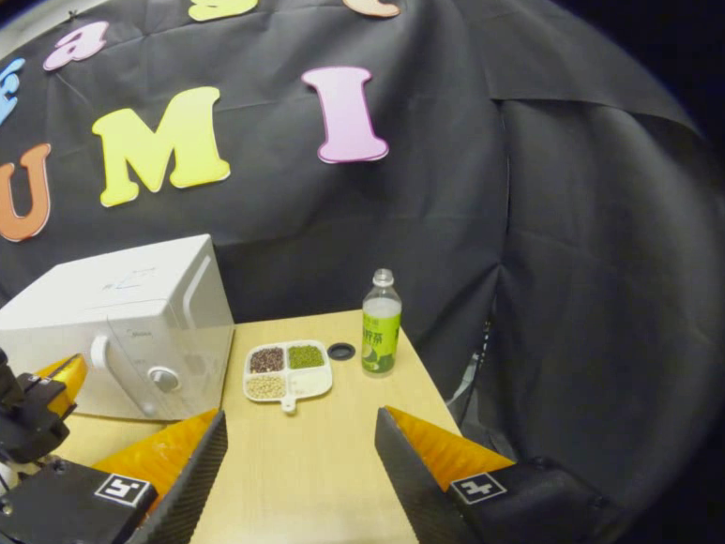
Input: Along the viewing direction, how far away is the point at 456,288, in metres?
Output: 0.859 m
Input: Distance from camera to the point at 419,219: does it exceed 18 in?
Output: Yes
